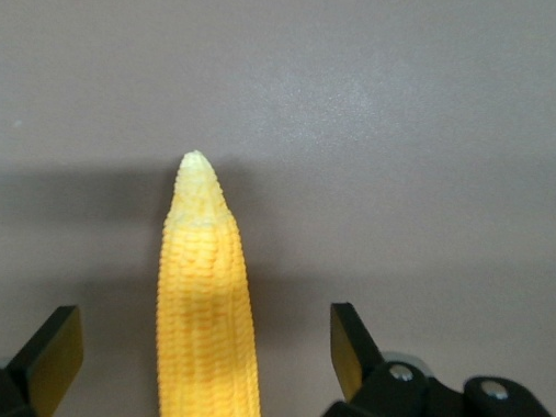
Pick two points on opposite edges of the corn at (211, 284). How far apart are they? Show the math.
True size: about 4.1 cm
Edges: (158, 288), (247, 282)
Apparent size = sqrt((247 - 158)^2 + (288 - 282)^2) = 89 px
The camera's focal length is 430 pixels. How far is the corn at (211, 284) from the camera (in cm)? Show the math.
Distance = focal length * true size / apparent size = 430 * 4.1 / 89 = 19.8 cm
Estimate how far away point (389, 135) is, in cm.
22.6
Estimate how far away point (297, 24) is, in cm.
22.3
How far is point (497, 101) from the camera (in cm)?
22.3
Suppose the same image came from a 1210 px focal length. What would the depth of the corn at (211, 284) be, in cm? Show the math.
Distance = focal length * true size / apparent size = 1210 * 4.1 / 89 = 55.7 cm
